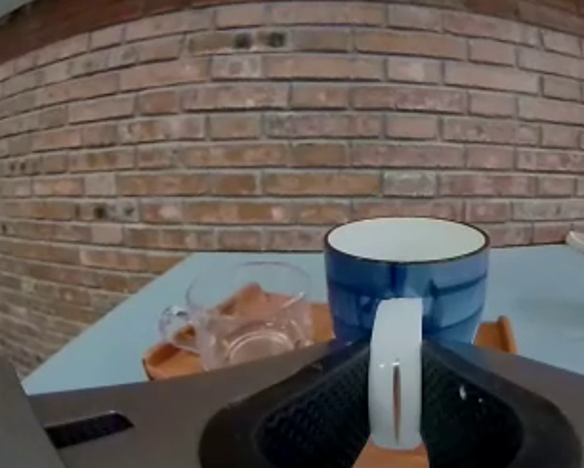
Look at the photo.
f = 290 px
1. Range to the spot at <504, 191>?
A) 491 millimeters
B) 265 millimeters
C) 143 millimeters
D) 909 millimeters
A
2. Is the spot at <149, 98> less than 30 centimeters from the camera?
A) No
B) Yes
A
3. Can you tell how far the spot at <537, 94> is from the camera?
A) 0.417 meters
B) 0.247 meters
A
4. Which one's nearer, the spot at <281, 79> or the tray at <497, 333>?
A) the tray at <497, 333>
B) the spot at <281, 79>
A
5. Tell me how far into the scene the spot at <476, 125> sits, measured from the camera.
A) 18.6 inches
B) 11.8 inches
A
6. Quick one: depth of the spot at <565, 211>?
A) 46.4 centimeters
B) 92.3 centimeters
A
